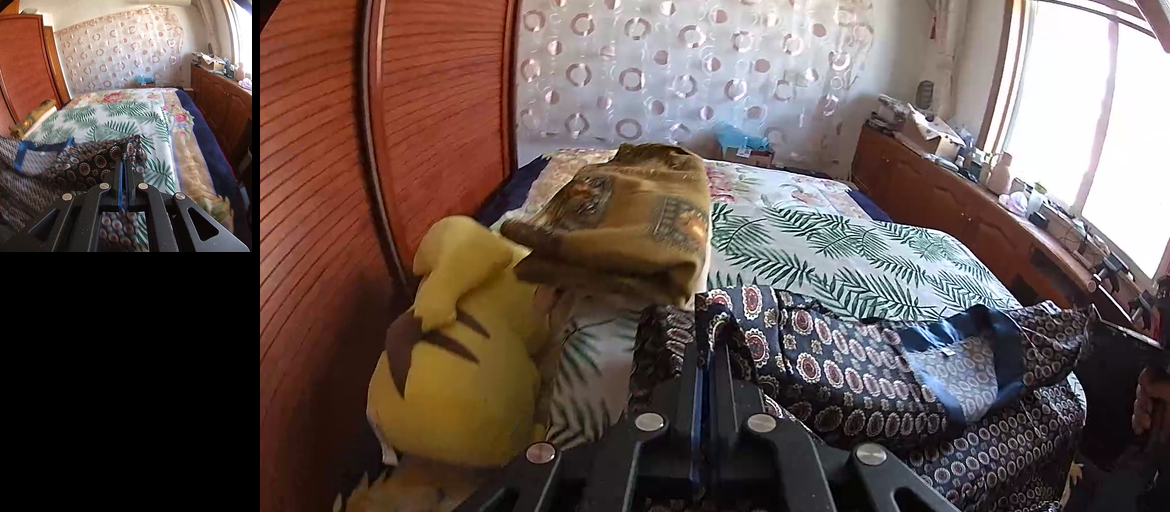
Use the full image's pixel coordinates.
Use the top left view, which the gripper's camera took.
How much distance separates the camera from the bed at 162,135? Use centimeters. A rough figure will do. 29cm
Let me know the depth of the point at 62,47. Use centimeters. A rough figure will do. 172cm
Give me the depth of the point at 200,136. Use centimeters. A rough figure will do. 61cm
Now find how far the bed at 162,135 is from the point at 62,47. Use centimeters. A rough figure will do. 249cm
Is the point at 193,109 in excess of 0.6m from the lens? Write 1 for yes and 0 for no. 1
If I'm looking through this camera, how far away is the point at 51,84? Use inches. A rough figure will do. 48in
